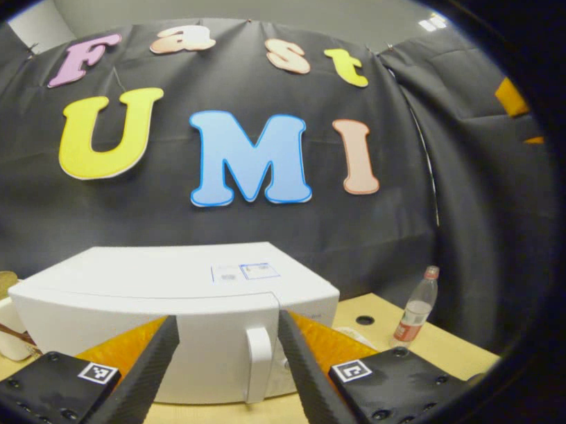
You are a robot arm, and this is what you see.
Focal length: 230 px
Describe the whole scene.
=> A white box-shaped appliance with a vertical handle sits on a light-colored table, with a dark gripper with orange parts reaching toward it from the bottom of the view. A clear plastic bottle with a reddish cap stands on the table to the right. Behind them hangs a black cloth backdrop with colorful letters spelling "Fast UMI".
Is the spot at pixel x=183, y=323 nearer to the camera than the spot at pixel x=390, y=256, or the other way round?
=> It's the spot at pixel x=183, y=323.
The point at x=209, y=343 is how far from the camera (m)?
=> It's about 0.179 m away.
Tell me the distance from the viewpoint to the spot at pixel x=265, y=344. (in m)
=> About 0.182 m from the camera.
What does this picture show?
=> It shows a gripper in front of a white box-like appliance on a table, with a black backdrop behind it that reads "Fast UMI" in colorful letters.
